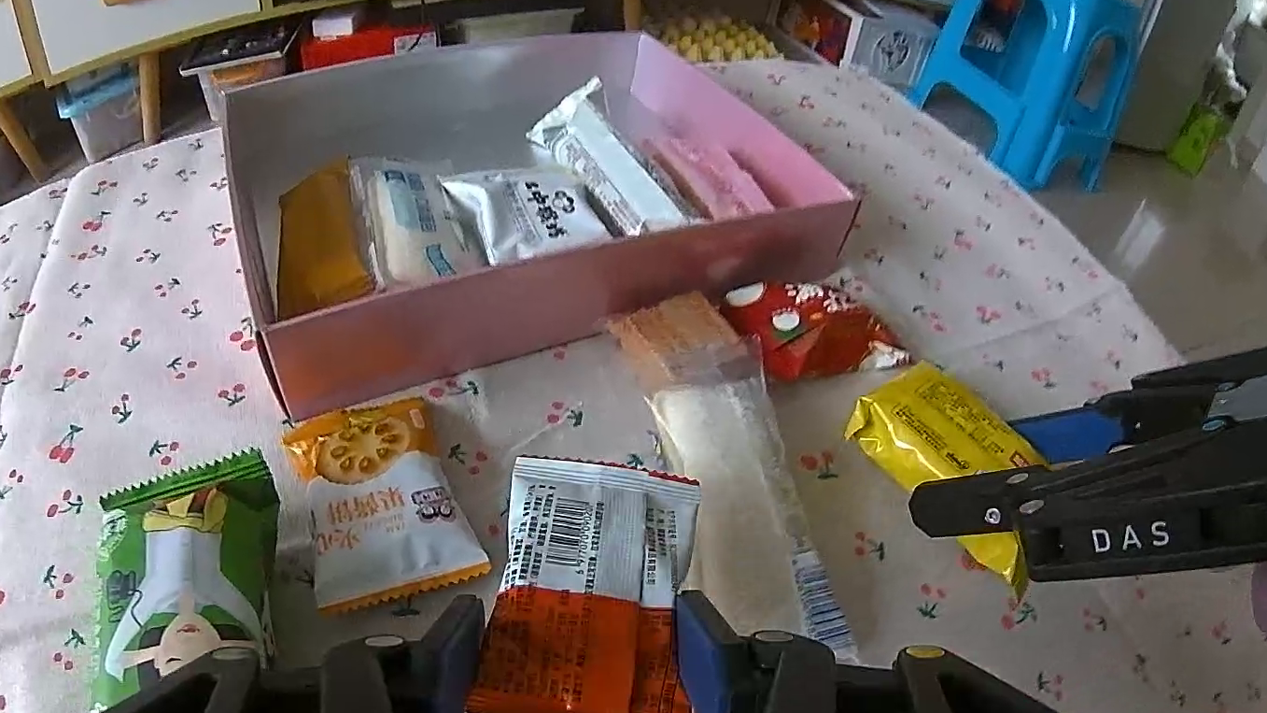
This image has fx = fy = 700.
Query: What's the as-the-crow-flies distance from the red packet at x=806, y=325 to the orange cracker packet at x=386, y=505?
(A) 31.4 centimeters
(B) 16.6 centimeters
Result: (B) 16.6 centimeters
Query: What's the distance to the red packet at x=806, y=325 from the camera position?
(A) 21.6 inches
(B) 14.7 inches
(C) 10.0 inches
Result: (C) 10.0 inches
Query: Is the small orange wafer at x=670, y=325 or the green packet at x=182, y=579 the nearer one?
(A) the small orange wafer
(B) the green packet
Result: (B) the green packet
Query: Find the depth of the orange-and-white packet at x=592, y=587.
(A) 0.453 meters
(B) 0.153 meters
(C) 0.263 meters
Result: (B) 0.153 meters
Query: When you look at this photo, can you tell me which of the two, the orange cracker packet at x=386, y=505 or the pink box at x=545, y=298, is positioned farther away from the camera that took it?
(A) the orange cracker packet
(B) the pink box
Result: (B) the pink box
